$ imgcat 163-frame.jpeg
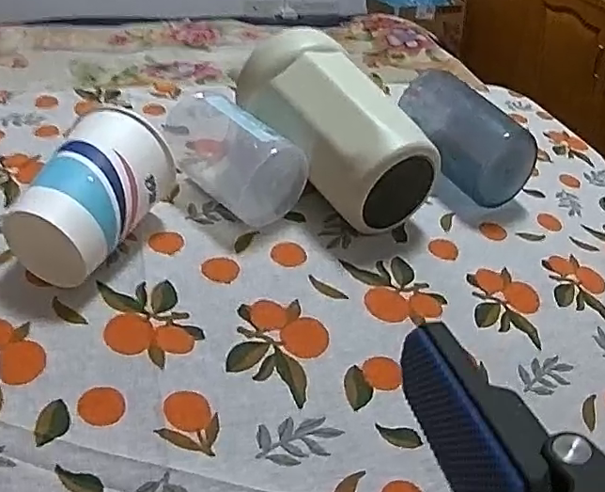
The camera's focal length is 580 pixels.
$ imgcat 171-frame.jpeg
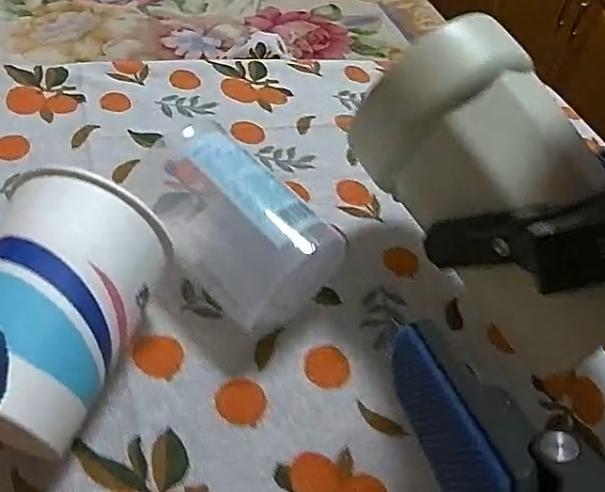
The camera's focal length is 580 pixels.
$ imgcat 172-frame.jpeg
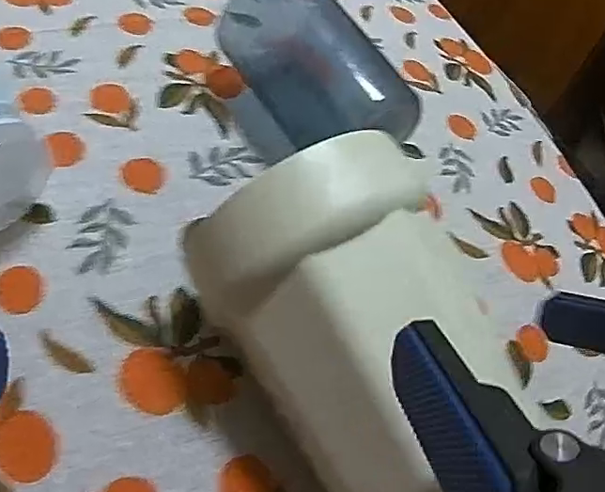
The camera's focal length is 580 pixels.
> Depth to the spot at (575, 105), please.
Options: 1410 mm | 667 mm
1410 mm
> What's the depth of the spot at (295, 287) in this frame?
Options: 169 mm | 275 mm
169 mm
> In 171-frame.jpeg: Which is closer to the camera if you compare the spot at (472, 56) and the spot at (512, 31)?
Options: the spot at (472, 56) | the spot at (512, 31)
the spot at (472, 56)
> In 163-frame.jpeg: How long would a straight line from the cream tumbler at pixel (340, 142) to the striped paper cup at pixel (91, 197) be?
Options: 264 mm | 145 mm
145 mm
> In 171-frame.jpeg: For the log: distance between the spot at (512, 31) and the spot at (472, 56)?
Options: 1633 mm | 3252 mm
1633 mm
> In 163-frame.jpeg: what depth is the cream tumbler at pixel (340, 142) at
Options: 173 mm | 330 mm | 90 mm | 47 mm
330 mm
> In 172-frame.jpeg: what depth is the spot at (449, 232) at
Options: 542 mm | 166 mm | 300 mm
300 mm
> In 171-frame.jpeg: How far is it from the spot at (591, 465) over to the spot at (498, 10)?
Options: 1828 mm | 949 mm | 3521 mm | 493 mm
1828 mm
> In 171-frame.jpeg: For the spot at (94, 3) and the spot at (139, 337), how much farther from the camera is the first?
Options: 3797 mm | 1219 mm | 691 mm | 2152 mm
691 mm
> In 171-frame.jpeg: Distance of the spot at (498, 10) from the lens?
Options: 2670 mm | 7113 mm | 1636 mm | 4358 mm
1636 mm
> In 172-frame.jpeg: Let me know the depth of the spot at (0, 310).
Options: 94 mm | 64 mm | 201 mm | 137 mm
201 mm
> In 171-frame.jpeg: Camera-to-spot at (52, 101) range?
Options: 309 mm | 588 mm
309 mm
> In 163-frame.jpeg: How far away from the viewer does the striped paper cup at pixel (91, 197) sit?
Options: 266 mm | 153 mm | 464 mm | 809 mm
266 mm
